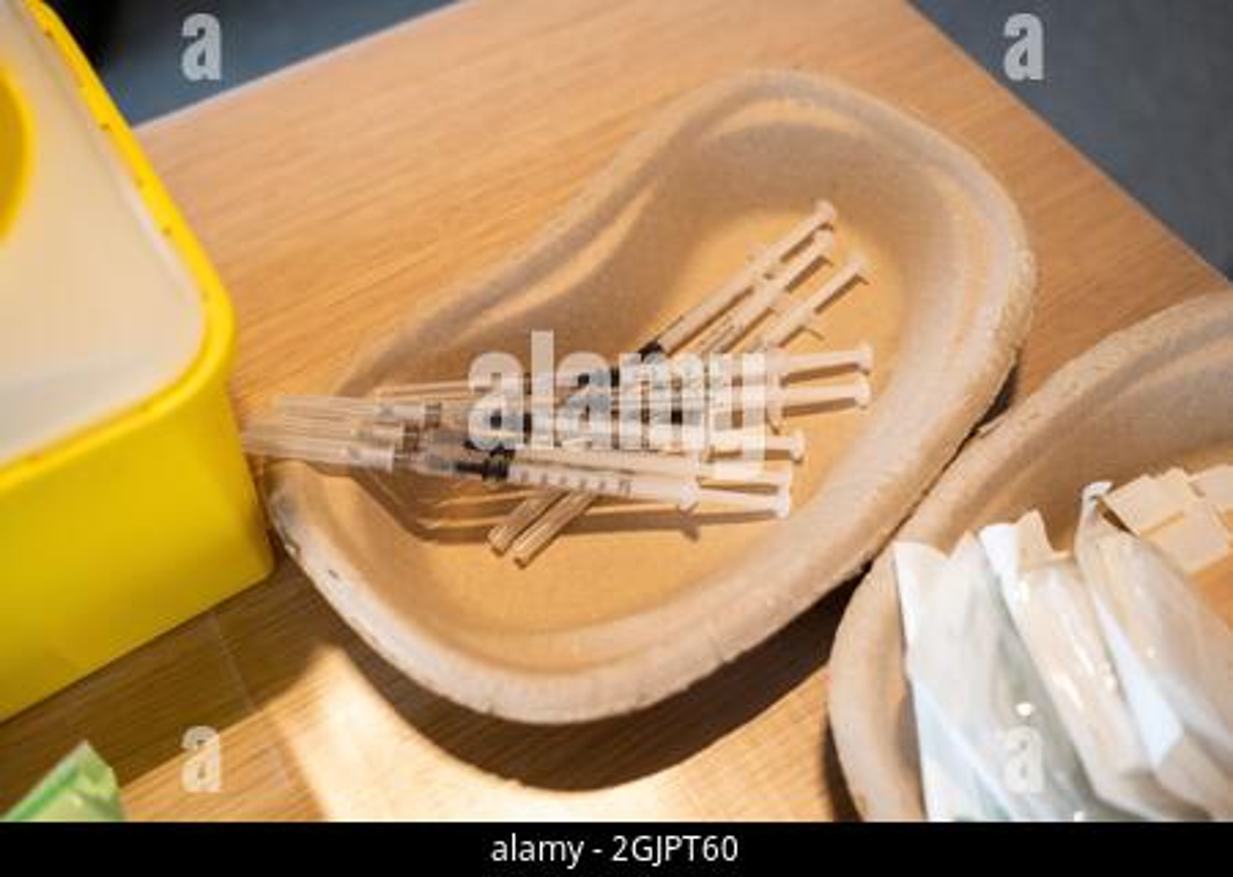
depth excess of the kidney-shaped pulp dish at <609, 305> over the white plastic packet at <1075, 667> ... 0.101 meters
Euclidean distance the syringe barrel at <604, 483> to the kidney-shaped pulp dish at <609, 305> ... 0.062 meters
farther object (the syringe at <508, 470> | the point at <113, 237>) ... The syringe at <508, 470>
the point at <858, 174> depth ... 0.535 meters
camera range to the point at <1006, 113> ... 0.578 meters
